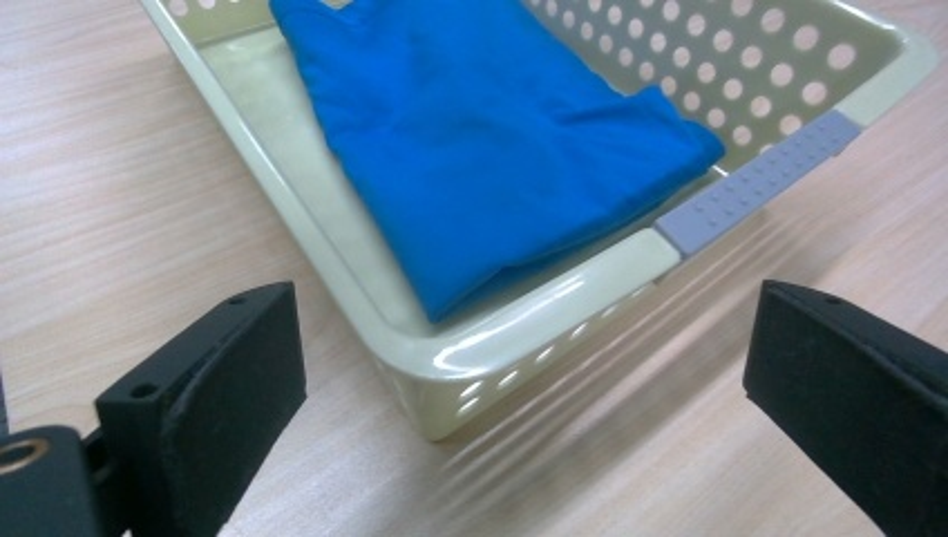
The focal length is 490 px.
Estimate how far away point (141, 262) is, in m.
0.193
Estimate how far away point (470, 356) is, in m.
0.087
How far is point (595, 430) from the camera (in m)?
0.165
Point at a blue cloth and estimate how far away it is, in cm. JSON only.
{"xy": [504, 162], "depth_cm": 20.4}
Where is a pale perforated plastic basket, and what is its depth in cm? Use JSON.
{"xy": [785, 72], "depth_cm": 19.9}
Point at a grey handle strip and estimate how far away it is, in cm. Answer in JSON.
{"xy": [703, 218], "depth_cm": 11.0}
